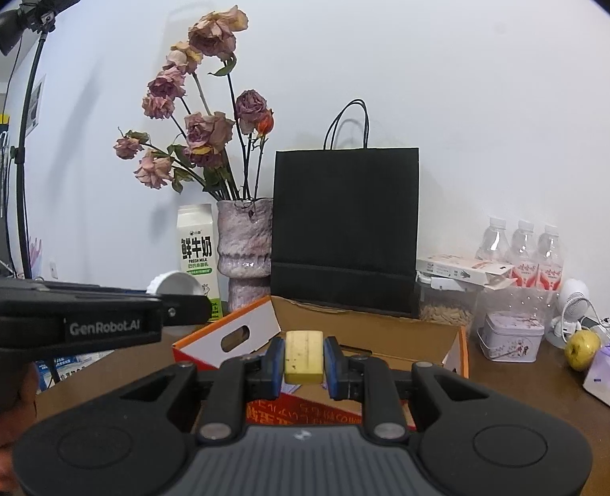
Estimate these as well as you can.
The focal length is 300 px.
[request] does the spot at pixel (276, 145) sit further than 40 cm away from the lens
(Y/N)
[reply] Y.
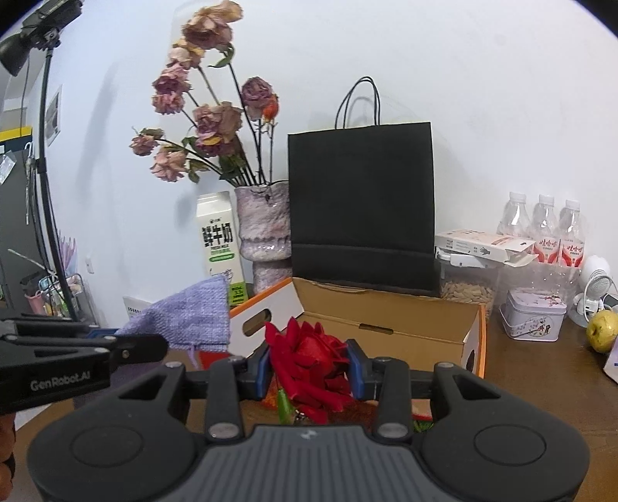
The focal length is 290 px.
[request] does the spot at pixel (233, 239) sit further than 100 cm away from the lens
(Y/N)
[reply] N.
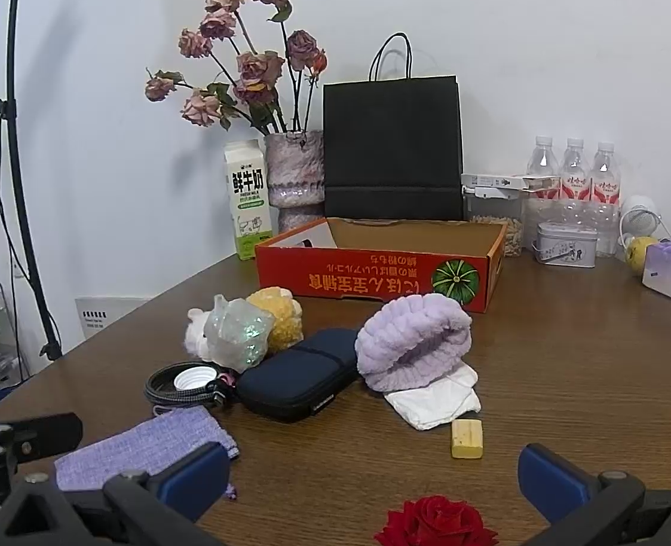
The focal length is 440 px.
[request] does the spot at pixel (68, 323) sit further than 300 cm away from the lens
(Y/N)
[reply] N.
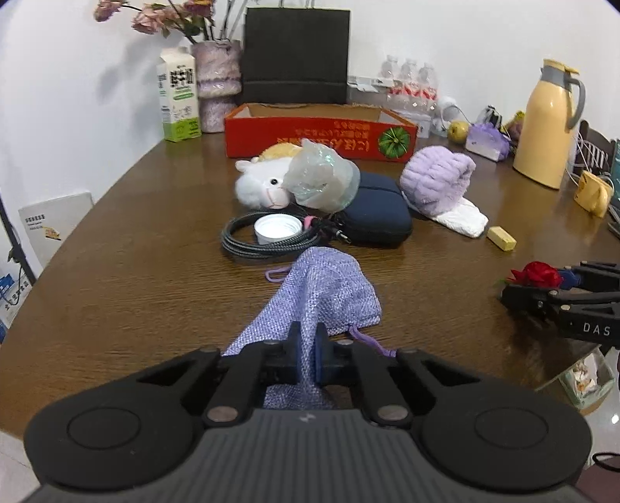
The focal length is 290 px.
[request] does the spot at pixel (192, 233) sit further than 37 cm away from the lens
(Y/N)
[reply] N.
